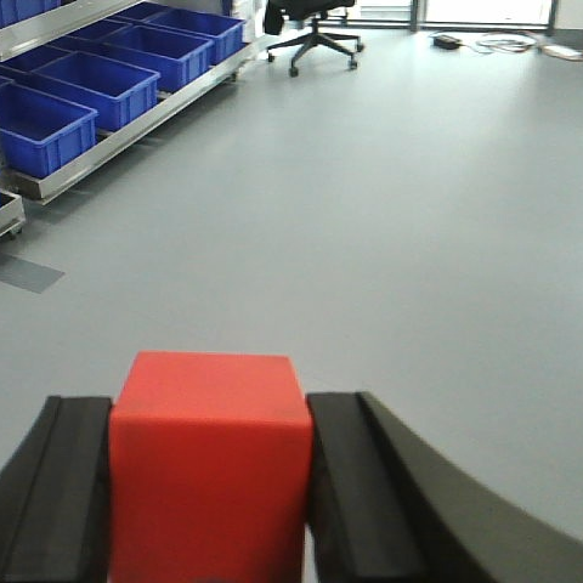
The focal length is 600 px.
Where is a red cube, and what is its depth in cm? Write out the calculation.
Location: (210, 430)
Endpoints: (111, 467), (309, 467)
Apparent size = 309 - 111 = 198 px
Physical size ≈ 3.3 cm
Distance = focal length · physical size / apparent size = 600 · 3.3 / 198 = 10.0 cm
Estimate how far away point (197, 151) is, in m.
2.830
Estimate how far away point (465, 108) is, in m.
2.848
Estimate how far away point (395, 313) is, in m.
1.717
